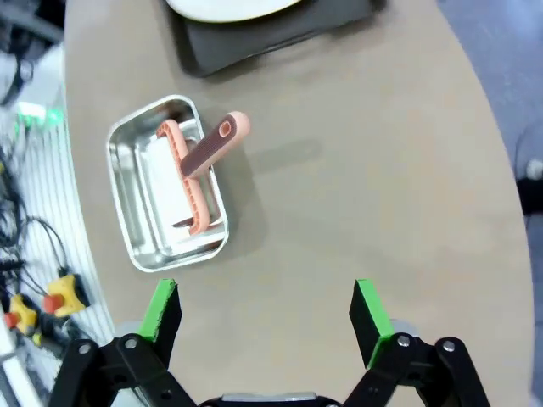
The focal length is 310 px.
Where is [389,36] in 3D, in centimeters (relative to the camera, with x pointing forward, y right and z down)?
(33.0, 15.0, -22.1)

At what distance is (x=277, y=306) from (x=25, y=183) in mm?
720

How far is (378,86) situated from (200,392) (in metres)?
0.468

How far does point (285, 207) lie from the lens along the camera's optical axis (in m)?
0.352

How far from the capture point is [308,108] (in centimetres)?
34.8

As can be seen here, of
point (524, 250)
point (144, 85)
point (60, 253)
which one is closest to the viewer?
point (524, 250)

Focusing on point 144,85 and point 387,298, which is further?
point 144,85

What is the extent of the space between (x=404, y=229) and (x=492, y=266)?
0.134 meters

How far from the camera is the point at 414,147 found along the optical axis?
32.7cm

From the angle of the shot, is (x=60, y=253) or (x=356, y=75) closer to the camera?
(x=356, y=75)

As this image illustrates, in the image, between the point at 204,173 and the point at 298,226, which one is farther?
the point at 298,226

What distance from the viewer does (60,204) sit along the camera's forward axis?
22.93 inches

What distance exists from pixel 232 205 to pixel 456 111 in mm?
301

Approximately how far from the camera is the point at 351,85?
0.339 m

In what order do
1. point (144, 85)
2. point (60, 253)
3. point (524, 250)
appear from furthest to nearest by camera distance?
point (60, 253) > point (144, 85) > point (524, 250)

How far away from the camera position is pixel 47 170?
0.591 m

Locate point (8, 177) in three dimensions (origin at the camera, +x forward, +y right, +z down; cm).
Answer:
(59.5, -70.4, -8.3)

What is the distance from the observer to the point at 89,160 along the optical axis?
40.2 centimetres

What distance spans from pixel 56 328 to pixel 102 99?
56.6cm

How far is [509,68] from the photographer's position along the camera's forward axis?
1042 mm

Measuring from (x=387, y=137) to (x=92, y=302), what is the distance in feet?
2.123

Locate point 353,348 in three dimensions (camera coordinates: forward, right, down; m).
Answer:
(0.339, 0.098, 0.169)

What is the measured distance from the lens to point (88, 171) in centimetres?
40.2
